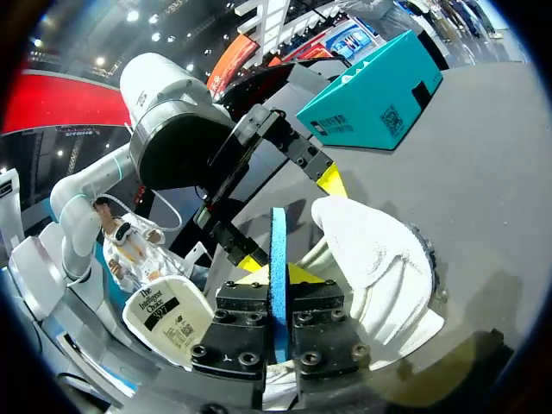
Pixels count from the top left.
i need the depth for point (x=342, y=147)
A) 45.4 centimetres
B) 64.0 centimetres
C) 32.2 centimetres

A) 45.4 centimetres

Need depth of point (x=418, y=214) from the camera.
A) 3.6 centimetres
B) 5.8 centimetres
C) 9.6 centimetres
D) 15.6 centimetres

D) 15.6 centimetres

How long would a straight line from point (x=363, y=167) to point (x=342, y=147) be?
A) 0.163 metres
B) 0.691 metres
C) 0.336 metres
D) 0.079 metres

A) 0.163 metres

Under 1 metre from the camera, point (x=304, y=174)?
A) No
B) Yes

B) Yes

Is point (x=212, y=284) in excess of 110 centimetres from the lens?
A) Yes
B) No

B) No

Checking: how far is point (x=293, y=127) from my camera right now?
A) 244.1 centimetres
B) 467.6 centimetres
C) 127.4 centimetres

A) 244.1 centimetres

